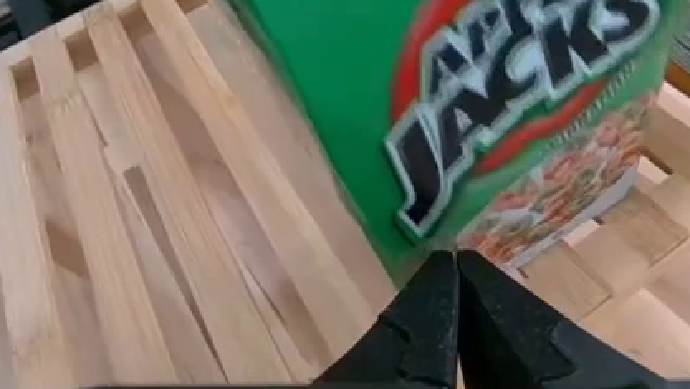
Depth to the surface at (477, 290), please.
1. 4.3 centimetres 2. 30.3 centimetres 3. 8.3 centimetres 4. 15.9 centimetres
3.
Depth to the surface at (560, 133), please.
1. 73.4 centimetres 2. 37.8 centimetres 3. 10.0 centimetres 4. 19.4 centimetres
3.
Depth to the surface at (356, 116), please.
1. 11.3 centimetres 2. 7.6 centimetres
2.
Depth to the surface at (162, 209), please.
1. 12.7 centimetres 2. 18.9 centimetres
2.
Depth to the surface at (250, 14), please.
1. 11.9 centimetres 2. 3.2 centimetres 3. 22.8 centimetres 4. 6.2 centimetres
4.
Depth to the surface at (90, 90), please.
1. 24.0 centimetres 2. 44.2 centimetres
1.
